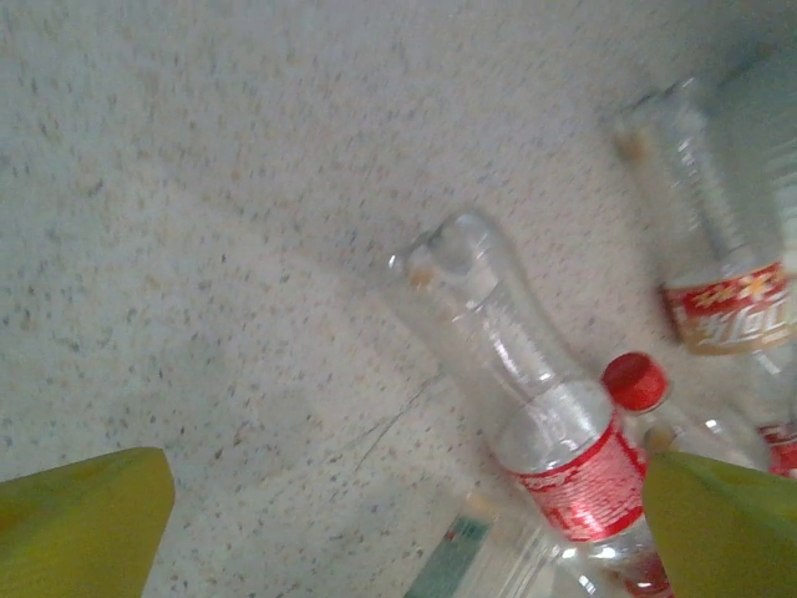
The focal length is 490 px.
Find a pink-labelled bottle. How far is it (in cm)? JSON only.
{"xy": [552, 422], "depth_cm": 22.2}
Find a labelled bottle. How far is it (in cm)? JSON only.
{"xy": [712, 211], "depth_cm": 28.6}
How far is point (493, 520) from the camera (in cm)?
25.4
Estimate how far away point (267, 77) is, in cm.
23.6
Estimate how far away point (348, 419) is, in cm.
23.1
